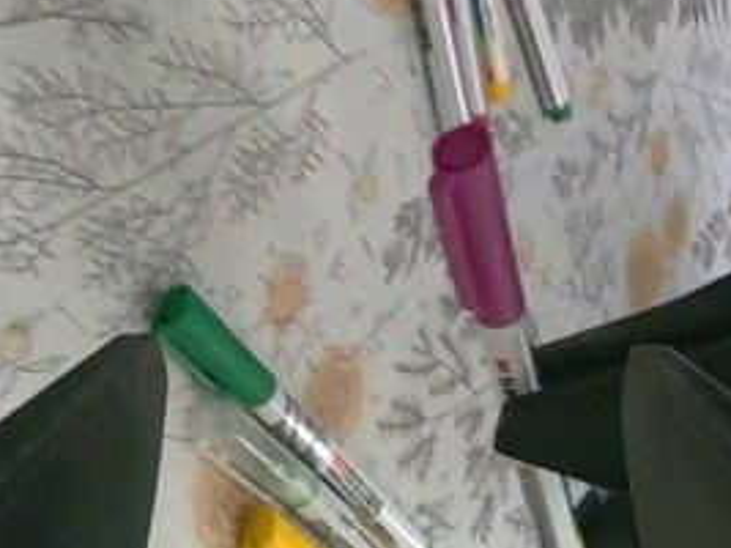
[request] From this vantage point, how far off is the spot at pixel (165,247), in inches?
[reply] 11.6 in
[request] From this vantage point, how far off is the spot at pixel (390,524), in inches?
[reply] 14.3 in
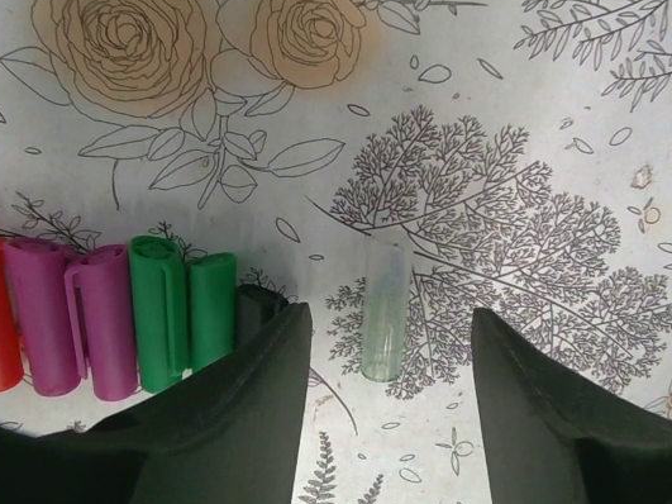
[request] From this vantage point, how far off is the spot at pixel (376,148), in inches?
[reply] 5.7 in
[request] From this vantage point, how far off is the spot at pixel (155,224), in inches?
[reply] 5.8 in
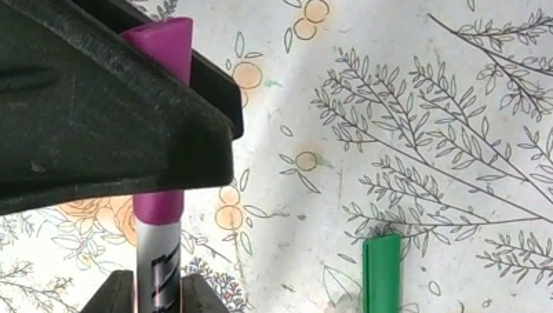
[request] From this vantage point, how far off is the spot at pixel (174,46), in inches?
[reply] 4.3 in
[request] From this vantage point, how far off is the spot at pixel (487,246), in inches?
[reply] 9.2 in
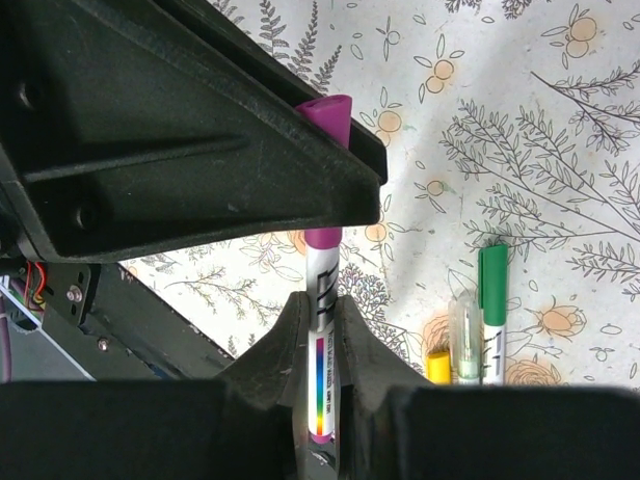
[request] From this vantage point, how far off is the spot at pixel (454,372), in inches?
[reply] 9.5 in
[request] From this vantage point, how far off is the spot at pixel (198,339), in inches?
[reply] 13.2 in
